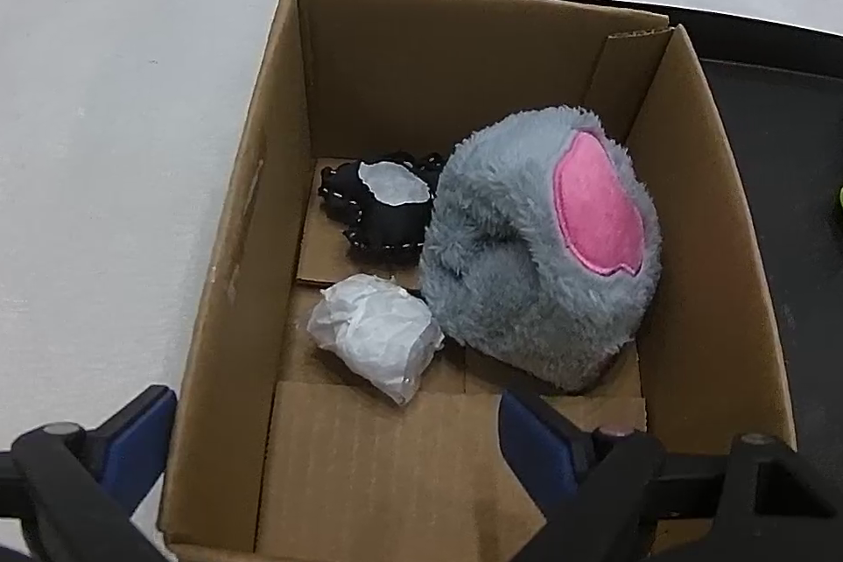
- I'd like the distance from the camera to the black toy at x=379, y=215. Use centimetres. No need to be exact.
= 23
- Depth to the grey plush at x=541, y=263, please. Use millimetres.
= 170
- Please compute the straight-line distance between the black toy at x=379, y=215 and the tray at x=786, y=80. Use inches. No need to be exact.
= 10
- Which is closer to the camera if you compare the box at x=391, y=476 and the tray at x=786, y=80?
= box
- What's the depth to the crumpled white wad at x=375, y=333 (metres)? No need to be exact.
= 0.19
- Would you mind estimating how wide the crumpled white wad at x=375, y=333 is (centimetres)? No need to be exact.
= 4
